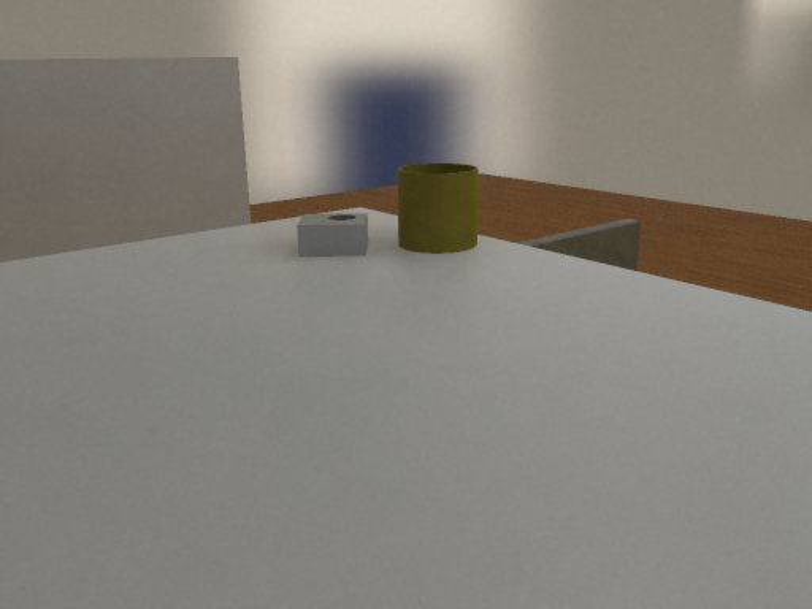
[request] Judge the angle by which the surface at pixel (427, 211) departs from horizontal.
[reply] 90°
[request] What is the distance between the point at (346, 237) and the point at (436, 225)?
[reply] 8.7 centimetres
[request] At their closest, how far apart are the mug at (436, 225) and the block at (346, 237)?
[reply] 3.1 centimetres
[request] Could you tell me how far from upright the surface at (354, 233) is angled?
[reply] 0°
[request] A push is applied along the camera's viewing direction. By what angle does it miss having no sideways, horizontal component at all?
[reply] 72°
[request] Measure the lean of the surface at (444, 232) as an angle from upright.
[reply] 0°
